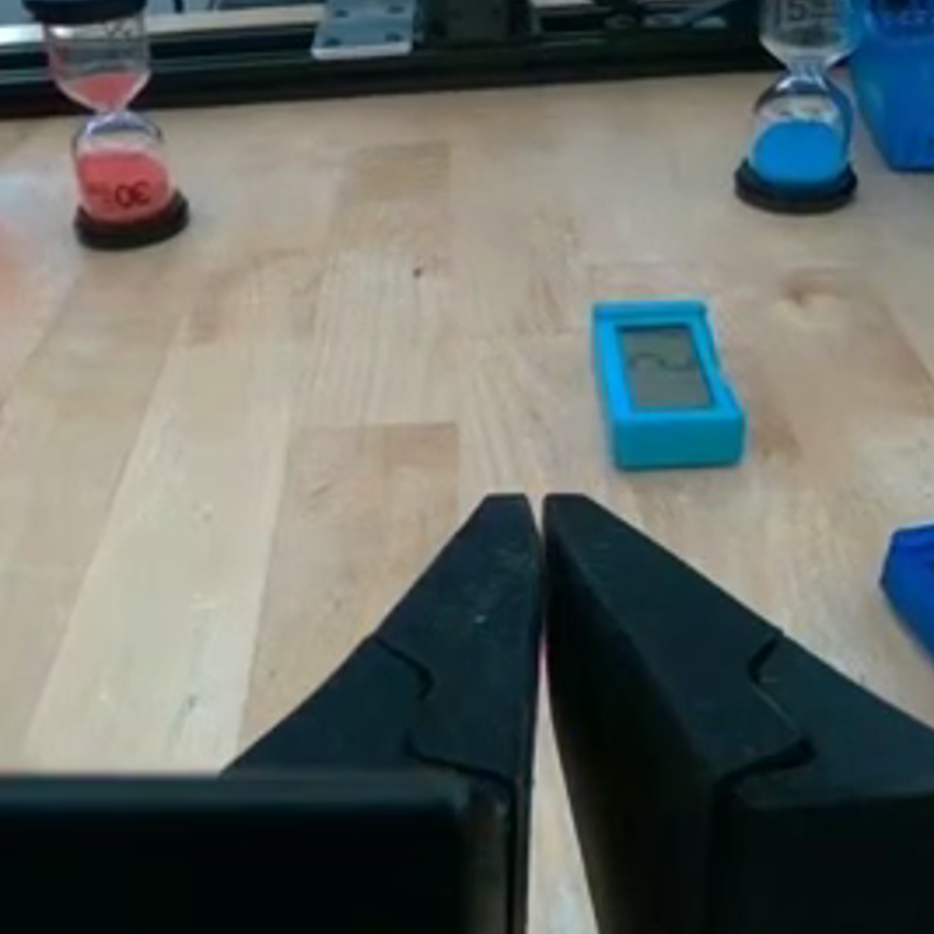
width check, the blue clock @ <666, 393> vs 8 cm: is it wider
(1) Yes
(2) No
2
What's the z-distance of the small sand timer @ <89, 1> from the camera?
(1) 40.3 cm
(2) 77.4 cm
(3) 21.0 cm
1
How far off is the blue clock @ <666, 393> from whoever took this picture?
(1) 298.3 cm
(2) 31.4 cm
(3) 66.5 cm
(4) 140.9 cm
2
